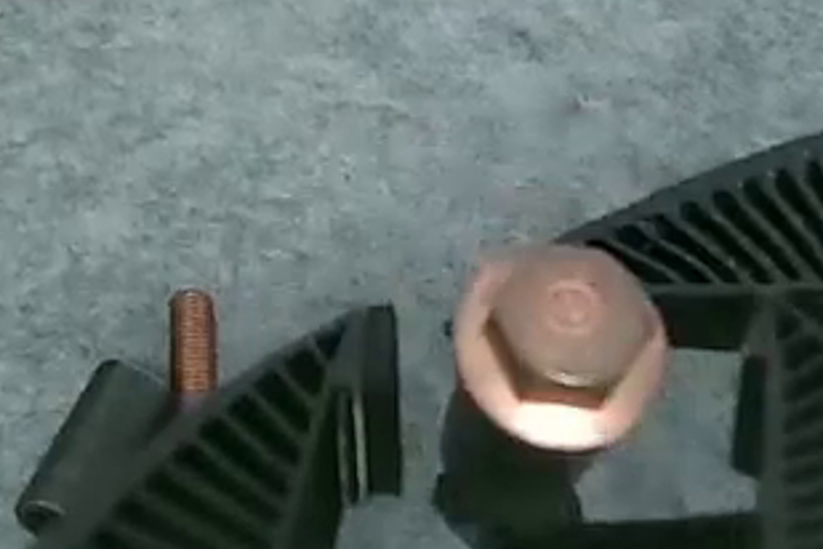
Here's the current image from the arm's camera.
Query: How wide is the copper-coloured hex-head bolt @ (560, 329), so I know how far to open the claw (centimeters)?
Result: 2.1 centimeters
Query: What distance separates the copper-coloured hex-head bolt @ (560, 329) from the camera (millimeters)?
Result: 116 millimeters
